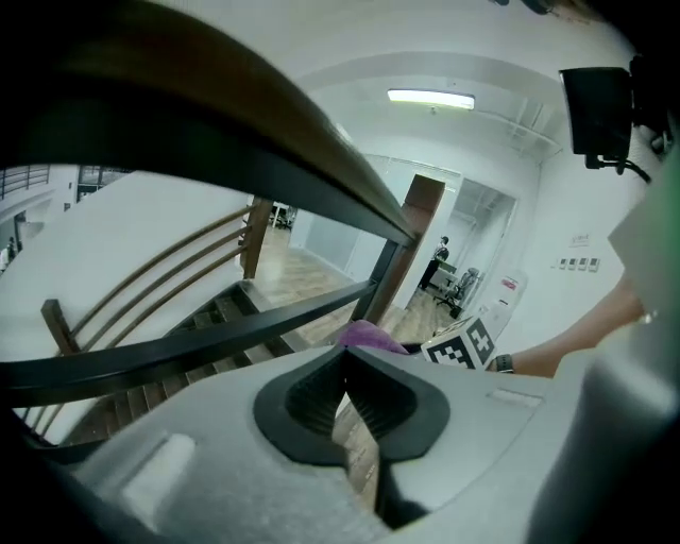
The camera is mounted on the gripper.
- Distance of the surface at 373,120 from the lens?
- In camera coordinates, the surface at 373,120 has a depth of 2447 millimetres.
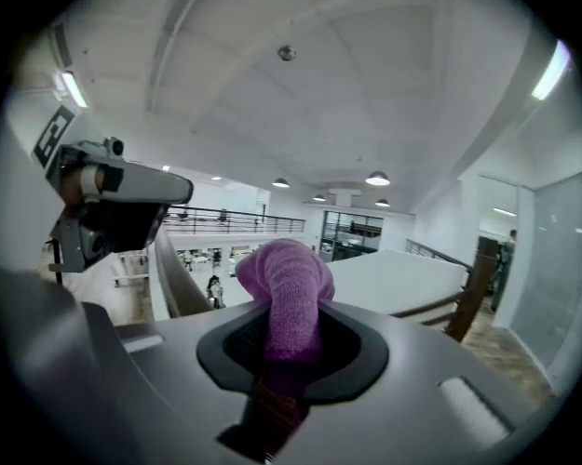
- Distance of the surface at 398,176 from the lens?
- In camera coordinates, the surface at 398,176 has a depth of 4121 millimetres.
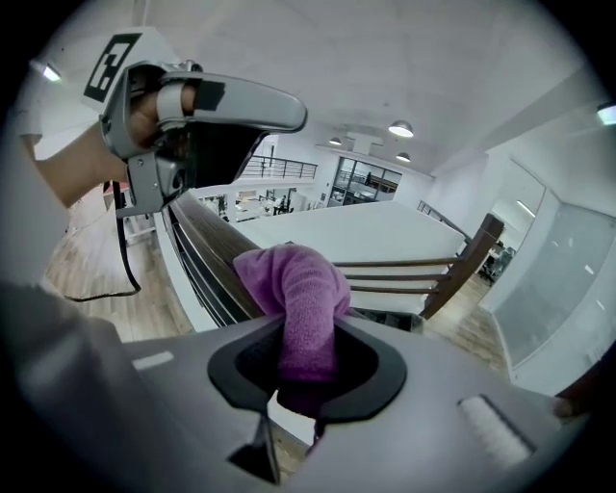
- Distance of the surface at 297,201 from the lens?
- In camera coordinates, the surface at 297,201 has a depth of 9009 millimetres.
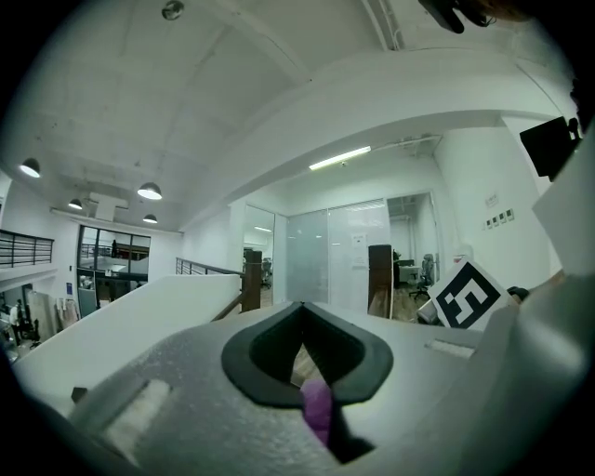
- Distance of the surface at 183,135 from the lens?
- In camera coordinates, the surface at 183,135 has a depth of 2017 millimetres.
